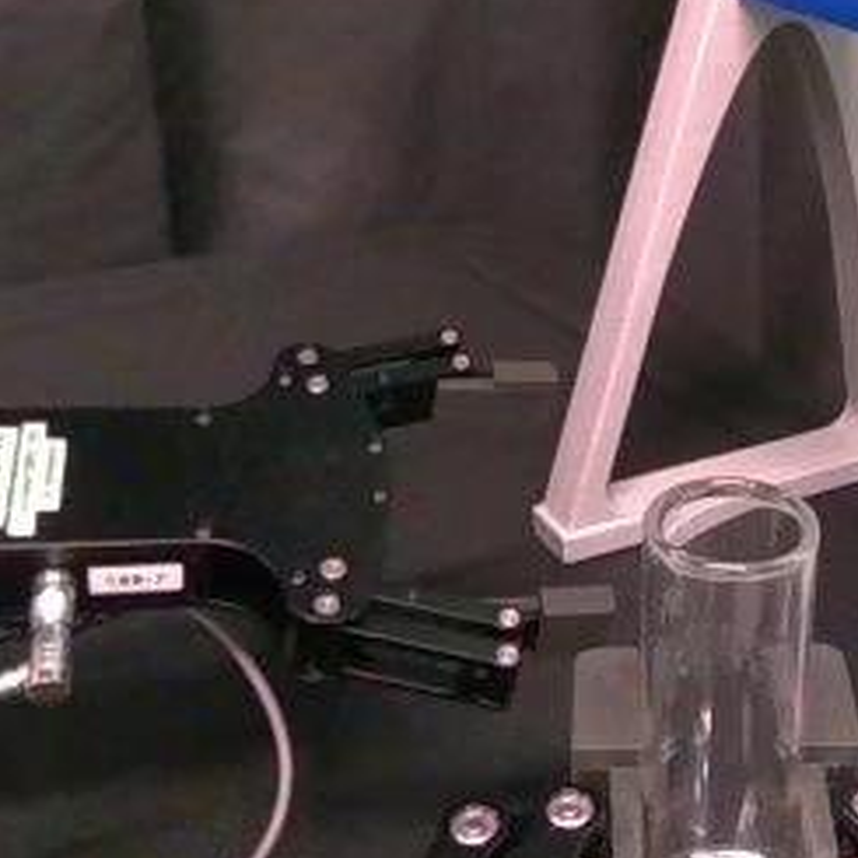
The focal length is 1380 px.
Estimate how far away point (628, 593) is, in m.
0.49
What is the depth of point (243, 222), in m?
0.77
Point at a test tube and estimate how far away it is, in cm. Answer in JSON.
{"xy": [726, 541], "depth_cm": 14.7}
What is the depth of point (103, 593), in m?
0.32
